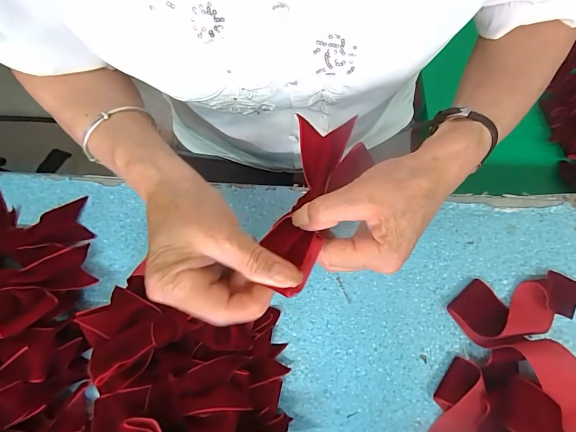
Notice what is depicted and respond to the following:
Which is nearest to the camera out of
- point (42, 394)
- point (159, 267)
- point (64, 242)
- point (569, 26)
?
point (159, 267)

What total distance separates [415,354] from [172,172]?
9.90 inches

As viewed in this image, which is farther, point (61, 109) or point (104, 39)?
point (61, 109)

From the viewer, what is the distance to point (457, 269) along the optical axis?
0.31 m

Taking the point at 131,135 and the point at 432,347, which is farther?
the point at 432,347

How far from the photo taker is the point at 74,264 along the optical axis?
12.70 inches

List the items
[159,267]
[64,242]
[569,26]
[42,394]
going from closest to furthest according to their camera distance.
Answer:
[159,267]
[569,26]
[42,394]
[64,242]

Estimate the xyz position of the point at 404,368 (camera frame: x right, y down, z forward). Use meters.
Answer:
(0.103, 0.134, 0.304)

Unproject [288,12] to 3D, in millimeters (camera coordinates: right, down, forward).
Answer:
(0, -116, 194)

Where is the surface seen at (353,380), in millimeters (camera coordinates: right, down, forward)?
(58, 143, 306)

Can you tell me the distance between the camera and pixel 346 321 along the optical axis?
313mm

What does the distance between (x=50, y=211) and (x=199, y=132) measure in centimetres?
17.9

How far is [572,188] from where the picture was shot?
1.686 feet

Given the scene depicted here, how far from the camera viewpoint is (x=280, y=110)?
293 millimetres

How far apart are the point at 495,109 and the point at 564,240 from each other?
0.16 m

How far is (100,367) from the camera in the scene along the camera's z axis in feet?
0.92

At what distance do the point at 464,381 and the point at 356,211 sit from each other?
0.621 feet

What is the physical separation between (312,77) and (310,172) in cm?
6.9

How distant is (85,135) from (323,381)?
0.28 metres

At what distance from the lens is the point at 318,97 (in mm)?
274

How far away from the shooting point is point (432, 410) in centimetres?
29.6

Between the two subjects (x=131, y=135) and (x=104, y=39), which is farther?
(x=131, y=135)

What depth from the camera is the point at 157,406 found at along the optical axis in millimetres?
270
